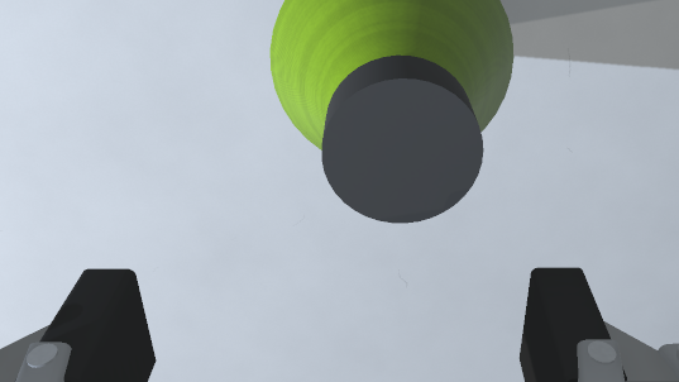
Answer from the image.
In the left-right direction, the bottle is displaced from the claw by one centimetre to the right.
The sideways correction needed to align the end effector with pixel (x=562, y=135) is ten centimetres to the right.
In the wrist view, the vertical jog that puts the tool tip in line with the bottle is five centimetres up.
